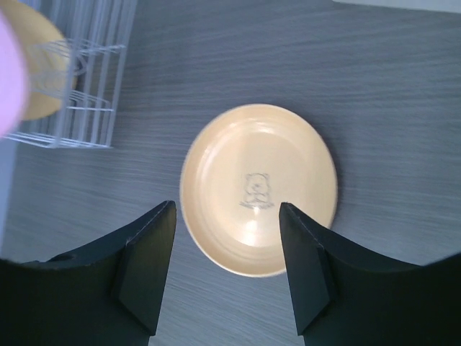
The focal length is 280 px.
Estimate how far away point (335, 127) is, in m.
0.305
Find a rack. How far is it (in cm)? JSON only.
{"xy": [96, 25], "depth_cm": 53.8}
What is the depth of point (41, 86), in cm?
52.4
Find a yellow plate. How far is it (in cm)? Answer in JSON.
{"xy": [258, 158], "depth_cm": 33.7}
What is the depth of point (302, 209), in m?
0.307
